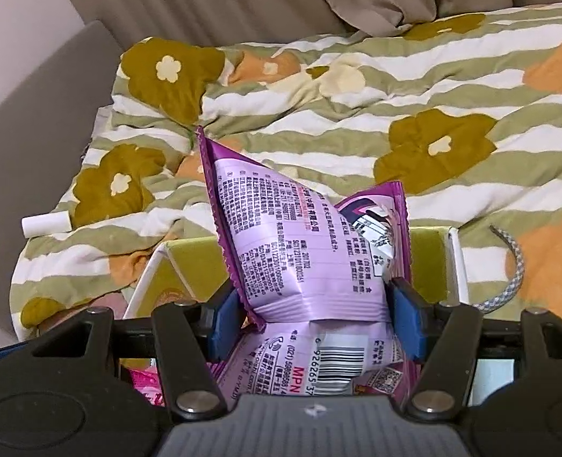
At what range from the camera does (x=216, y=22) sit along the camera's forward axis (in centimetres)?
128.3

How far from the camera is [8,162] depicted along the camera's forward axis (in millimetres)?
961

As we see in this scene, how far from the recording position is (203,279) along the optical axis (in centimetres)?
35.4

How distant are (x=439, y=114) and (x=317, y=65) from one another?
1.331 ft

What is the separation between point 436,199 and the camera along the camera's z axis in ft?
2.031

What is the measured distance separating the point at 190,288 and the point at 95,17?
143.5 centimetres

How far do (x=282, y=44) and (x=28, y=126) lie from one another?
2.911 feet

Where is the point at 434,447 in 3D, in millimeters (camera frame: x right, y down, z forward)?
(21, 32, 48)

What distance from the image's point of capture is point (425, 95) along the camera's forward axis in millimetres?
812

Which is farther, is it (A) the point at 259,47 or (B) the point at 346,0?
(A) the point at 259,47

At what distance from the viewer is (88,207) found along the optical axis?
3.052ft

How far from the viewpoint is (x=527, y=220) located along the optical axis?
1.745 ft

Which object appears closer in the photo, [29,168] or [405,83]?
[405,83]

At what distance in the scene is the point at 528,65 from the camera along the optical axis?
28.16 inches

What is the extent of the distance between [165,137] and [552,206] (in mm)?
930

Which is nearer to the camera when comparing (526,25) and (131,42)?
(526,25)

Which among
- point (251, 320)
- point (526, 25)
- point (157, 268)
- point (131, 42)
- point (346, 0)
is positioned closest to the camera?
point (251, 320)

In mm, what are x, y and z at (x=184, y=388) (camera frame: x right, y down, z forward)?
(-17, 29, 66)

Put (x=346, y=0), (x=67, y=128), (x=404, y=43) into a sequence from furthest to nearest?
(x=67, y=128) > (x=346, y=0) > (x=404, y=43)

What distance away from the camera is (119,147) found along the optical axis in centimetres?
104.1

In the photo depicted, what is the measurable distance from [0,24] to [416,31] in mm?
1351

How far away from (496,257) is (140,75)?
987 mm

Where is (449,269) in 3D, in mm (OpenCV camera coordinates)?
(108, 28, 242)
